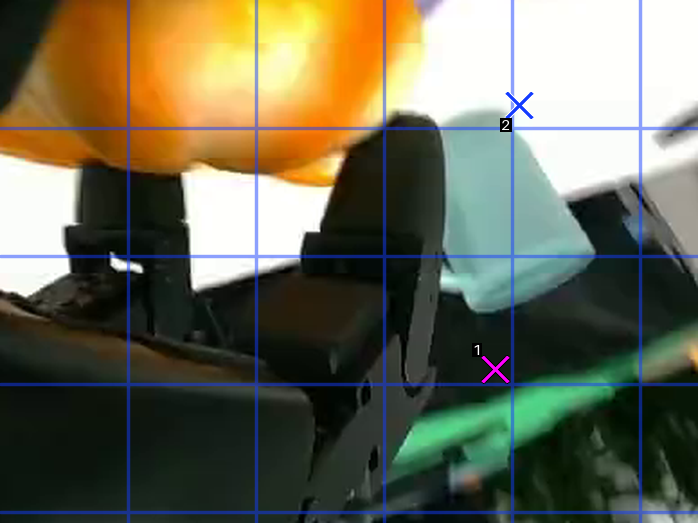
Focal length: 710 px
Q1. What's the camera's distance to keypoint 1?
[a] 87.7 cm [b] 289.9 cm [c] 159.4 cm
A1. a

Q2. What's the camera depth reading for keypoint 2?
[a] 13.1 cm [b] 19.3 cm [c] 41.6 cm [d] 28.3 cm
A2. c

